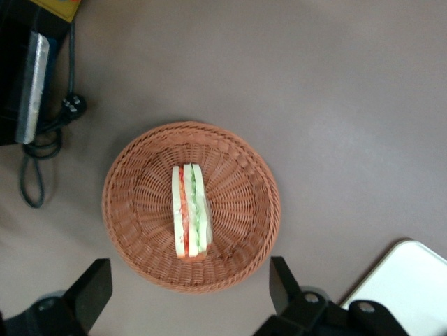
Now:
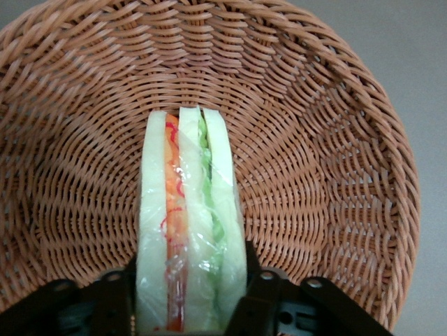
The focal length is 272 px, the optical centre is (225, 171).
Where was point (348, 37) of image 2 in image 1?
[261, 116]
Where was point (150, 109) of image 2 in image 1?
[173, 161]
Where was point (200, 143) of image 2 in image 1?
[191, 180]
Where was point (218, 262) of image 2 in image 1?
[196, 222]
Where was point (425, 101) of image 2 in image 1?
[303, 143]
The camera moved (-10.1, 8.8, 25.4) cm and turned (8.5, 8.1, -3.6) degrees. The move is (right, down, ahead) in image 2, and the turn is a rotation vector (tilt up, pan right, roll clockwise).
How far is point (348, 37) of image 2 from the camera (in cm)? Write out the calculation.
In image 1: (261, 116)
Lens distortion: small
Without the rotation = (261, 116) rotated by (-8.5, -8.1, 3.6) degrees = (224, 159)
Shift in x = 224 − 348 = -124 px
Pixels from centre = 224 − 225 = -1 px
Depth = (focal length × move right − pixels from centre × move ahead) ÷ shift = (272 × (-10.1) − (-1) × 25.4) ÷ (-124) = (-2747.2 − (-25.4)) ÷ (-124) = -2721.8 ÷ (-124) = 22.0 cm
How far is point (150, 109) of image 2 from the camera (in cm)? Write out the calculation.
In image 1: (173, 161)
Lens distortion: small
Without the rotation = (173, 161) rotated by (-8.5, -8.1, 3.6) degrees = (131, 197)
Shift in y = 197 − 109 = 88 px
Pixels from centre = 197 − 171 = 26 px
Depth = (focal length × move down − pixels from centre × move ahead) ÷ shift = (272 × 8.8 − 26 × 25.4) ÷ 88 = (2393.6 − 660.4) ÷ 88 = 1733.2 ÷ 88 = 19.7 cm
